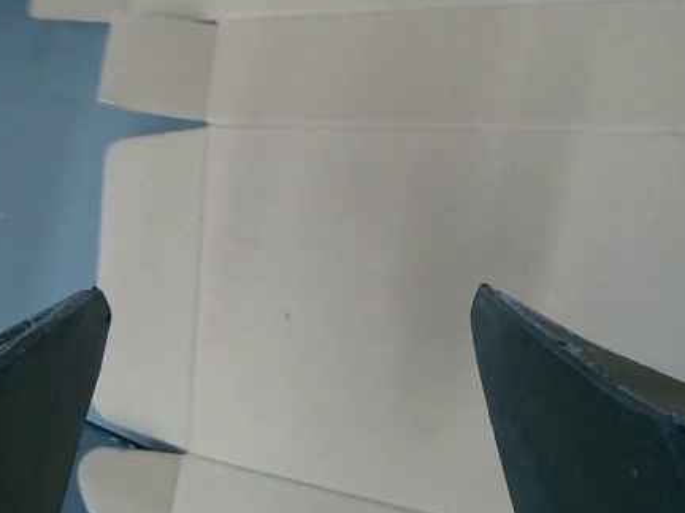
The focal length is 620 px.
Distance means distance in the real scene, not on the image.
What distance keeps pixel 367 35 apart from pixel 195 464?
0.801 feet

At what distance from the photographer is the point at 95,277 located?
359mm

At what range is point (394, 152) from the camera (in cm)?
30.3

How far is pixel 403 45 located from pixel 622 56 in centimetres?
9.8

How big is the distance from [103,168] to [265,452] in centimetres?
18.7

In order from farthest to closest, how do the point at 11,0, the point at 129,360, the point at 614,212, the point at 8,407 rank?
1. the point at 11,0
2. the point at 129,360
3. the point at 614,212
4. the point at 8,407

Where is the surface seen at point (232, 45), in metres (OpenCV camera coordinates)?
(-0.060, -0.116, 0.330)

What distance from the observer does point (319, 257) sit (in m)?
0.315

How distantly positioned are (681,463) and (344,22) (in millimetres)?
278

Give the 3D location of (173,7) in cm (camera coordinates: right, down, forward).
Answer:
(-9.7, -14.3, 34.2)

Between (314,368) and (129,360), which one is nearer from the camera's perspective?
(314,368)

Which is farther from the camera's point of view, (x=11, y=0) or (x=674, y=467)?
(x=11, y=0)

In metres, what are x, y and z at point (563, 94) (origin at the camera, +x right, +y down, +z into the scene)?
(0.098, -0.073, 0.278)

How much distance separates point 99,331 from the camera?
142mm

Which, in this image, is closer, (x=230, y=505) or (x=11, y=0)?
(x=230, y=505)

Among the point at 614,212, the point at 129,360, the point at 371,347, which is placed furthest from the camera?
the point at 129,360

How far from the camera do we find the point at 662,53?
0.872 feet

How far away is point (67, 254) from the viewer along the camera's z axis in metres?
0.367

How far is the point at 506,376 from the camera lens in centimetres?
13.0

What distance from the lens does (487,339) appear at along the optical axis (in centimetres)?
14.2

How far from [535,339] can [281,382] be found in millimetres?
224

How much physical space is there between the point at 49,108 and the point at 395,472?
0.293 meters

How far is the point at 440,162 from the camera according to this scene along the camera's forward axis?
0.970 feet
